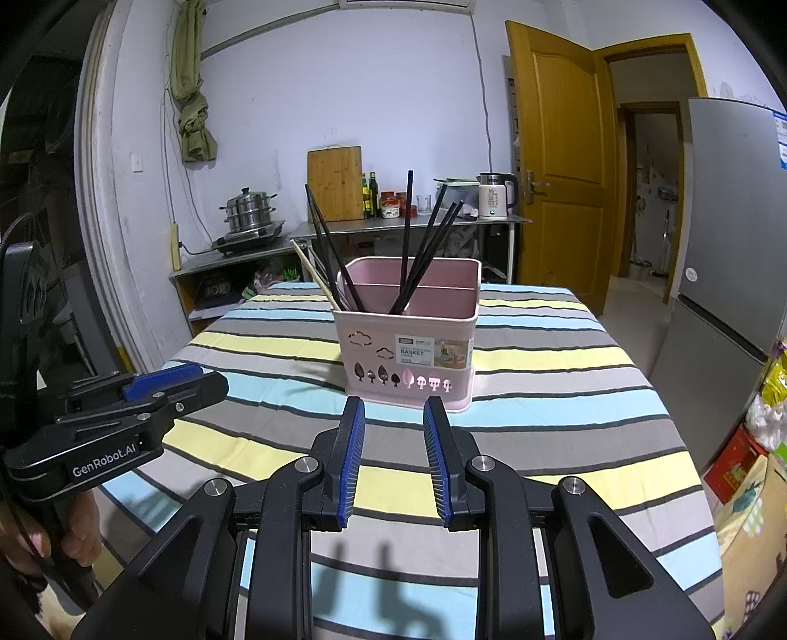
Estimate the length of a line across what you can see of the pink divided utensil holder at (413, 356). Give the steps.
True span ≈ 13.8 cm
Edge pixels: (336, 326), (474, 335)
Span in pixels = sqrt((474 - 336)^2 + (335 - 326)^2) = 138 px
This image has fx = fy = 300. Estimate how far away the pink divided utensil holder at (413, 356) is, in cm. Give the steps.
Distance from the camera = focal length * true span / span in pixels = 300 * 13.8 / 138 = 30.0 cm
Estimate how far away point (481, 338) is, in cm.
43.5
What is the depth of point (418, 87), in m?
1.366
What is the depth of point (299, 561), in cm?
4.8
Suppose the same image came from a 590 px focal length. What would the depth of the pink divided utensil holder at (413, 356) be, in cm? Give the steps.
Distance from the camera = focal length * true span / span in pixels = 590 * 13.8 / 138 = 59.0 cm
